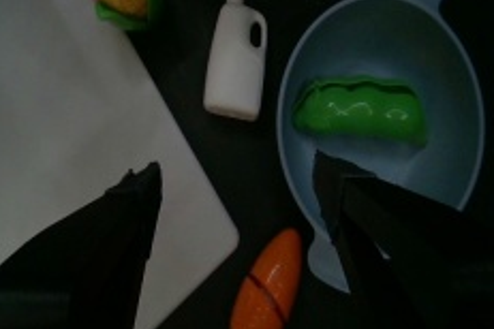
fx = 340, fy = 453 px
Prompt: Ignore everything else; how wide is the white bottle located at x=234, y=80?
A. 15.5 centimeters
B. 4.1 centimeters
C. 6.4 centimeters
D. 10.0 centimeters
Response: B.

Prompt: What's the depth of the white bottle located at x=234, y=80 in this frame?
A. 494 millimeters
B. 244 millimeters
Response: B.

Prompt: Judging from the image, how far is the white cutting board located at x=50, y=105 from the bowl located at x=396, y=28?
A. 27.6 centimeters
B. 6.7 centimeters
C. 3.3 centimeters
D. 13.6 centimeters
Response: A.

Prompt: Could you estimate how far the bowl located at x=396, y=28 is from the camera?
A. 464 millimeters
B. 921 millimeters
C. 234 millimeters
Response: C.

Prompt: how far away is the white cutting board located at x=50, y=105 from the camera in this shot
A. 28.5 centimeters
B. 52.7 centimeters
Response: A.

